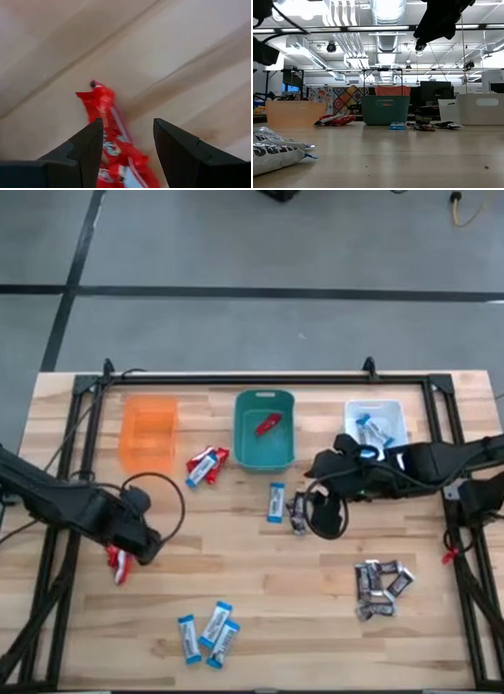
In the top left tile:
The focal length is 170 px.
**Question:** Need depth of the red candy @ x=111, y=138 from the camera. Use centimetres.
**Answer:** 13.6 centimetres

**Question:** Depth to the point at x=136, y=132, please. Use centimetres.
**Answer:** 15.5 centimetres

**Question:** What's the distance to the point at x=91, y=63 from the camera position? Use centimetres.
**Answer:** 14.3 centimetres

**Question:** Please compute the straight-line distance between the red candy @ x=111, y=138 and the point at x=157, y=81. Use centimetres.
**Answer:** 6.1 centimetres

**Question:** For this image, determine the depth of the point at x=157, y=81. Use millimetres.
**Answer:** 147 millimetres

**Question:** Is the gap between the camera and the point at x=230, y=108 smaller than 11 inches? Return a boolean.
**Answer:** true

